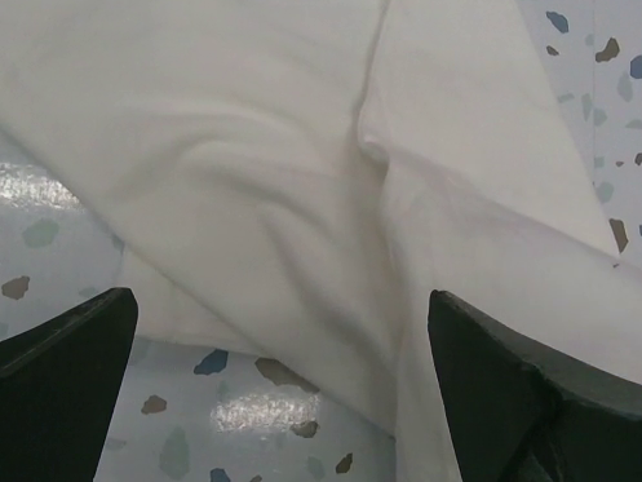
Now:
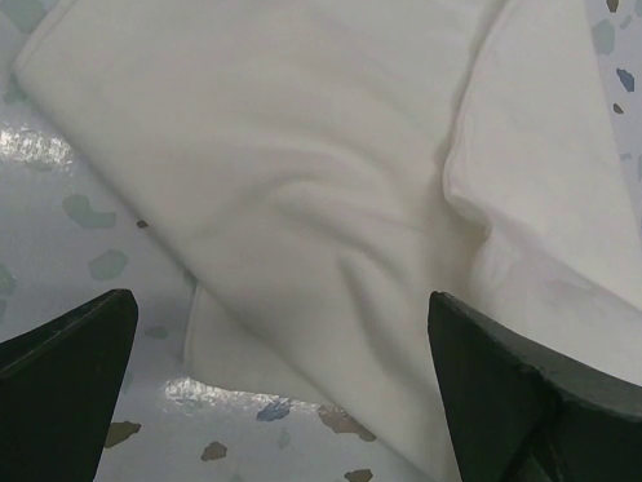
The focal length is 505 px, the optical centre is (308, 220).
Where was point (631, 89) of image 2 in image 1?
[564, 31]
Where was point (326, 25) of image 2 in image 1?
[232, 0]
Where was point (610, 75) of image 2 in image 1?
[539, 19]
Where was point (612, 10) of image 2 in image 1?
out of view
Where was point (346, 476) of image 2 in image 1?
[292, 428]
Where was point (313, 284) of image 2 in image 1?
[239, 241]
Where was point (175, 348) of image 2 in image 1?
hidden
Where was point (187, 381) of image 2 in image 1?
hidden
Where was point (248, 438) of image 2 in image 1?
[187, 391]
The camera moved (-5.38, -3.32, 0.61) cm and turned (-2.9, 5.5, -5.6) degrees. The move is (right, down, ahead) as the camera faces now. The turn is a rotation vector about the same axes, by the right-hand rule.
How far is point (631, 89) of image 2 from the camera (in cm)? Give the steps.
Same point in image 1: (564, 31)
Lens distortion: small
Corrected for the turn = (564, 31) rotated by (2.9, -5.5, 5.6) degrees = (528, 34)
Parallax in x = 528 - 631 = -103 px
Pixels from centre = 528 - 308 = 220 px
Depth = (focal length · move right - pixels from centre · move ahead) / parallax = (505 · (-5.38) - 220 · 0.61) / (-103) = (-2716.9 - 134.2) / (-103) = -2851.1 / (-103) = 27.7 cm
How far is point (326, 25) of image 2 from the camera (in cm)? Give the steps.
Same point in image 1: (232, 0)
Lens distortion: small
Corrected for the turn = (232, 0) rotated by (2.9, -5.5, 5.6) degrees = (203, -44)
Parallax in x = 203 - 326 = -123 px
Pixels from centre = 203 - 308 = -105 px
Depth = (focal length · move right - pixels from centre · move ahead) / parallax = (505 · (-5.38) - (-105) · 0.61) / (-123) = (-2716.9 - (-64.05)) / (-123) = -2652.85 / (-123) = 21.6 cm
